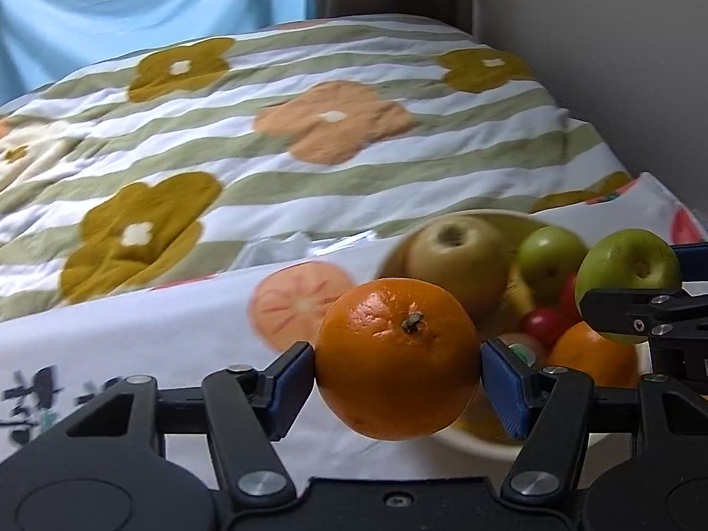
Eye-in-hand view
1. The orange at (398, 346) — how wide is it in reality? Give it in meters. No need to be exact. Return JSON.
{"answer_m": 0.05}
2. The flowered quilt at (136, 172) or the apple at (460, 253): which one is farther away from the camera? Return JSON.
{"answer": "flowered quilt"}
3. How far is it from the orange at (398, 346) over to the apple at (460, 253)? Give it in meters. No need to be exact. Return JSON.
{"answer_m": 0.16}
